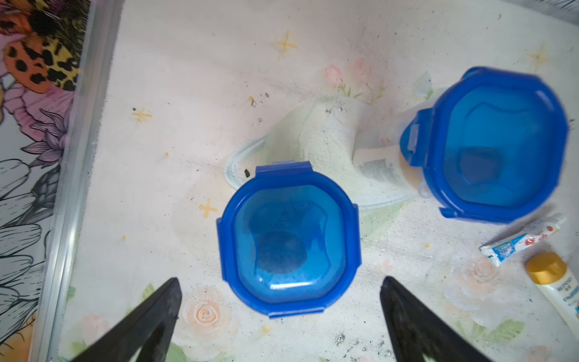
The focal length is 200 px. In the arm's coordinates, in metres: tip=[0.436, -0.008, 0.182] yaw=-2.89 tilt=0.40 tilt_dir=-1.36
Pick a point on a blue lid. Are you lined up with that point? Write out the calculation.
Blue lid: pixel (288, 228)
Going straight down, the gripper lands at: (282, 262)
Gap right in the picture ≈ 0.003 m
Gap up in the picture ≈ 0.019 m
Picture right, in the arm's axes = (cos(yaw), sin(yaw)) = (cos(-2.89), sin(-2.89)) = (-0.969, -0.249)
Picture up, in the arm's axes = (-sin(yaw), cos(yaw)) = (0.249, -0.969)
Move = gap right × picture right + gap up × picture up = 0.003 × (-0.969, -0.249) + 0.019 × (0.249, -0.969) = (0.002, -0.019) m
Target = tip + move = (0.436, -0.008) + (0.002, -0.019) = (0.438, -0.027) m
Distance to move = √(0.002² + (-0.019)²) = 0.019 m
Lined up (within 0.02 m)? 0.019 < 0.02, so yes
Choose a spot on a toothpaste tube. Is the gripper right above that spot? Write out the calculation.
Toothpaste tube: pixel (509, 244)
Going straight down, the gripper lands at: (282, 262)
Gap right in the picture ≈ 0.300 m
Gap up in the picture ≈ -0.049 m (measured in the arm's xy plane; from this camera angle, the point appears above the landing spot)
Picture right, in the arm's axes = (cos(yaw), sin(yaw)) = (cos(-2.89), sin(-2.89)) = (-0.969, -0.249)
Picture up, in the arm's axes = (-sin(yaw), cos(yaw)) = (0.249, -0.969)
Move = gap right × picture right + gap up × picture up = 0.300 × (-0.969, -0.249) + (-0.049) × (0.249, -0.969) = (-0.303, -0.027) m
Target = tip + move = (0.436, -0.008) + (-0.303, -0.027) = (0.133, -0.035) m
Distance to move = √((-0.303)² + (-0.027)²) = 0.304 m
Lined up (within 0.02 m)? 0.304 ≥ 0.02, so no
